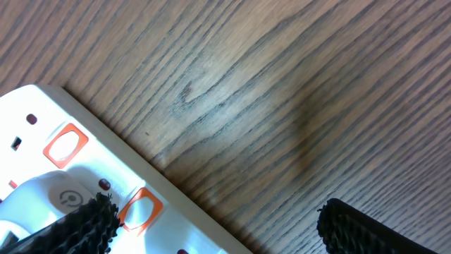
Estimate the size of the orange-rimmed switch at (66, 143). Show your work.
True span ≈ 2.1 cm
Opposite edges: (51, 160), (79, 130)
Span in the image = √((79 − 51)² + (160 − 130)²) = 41 px
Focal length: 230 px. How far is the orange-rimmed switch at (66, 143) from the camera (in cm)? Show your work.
Depth = focal length × true span ÷ span in the image = 230 × 2.1 ÷ 41 = 11.8 cm
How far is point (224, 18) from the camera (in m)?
0.125
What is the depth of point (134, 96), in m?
0.138
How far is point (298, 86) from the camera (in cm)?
12.1
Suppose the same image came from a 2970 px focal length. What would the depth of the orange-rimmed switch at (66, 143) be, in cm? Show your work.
Depth = focal length × true span ÷ span in the image = 2970 × 2.1 ÷ 41 = 152.1 cm
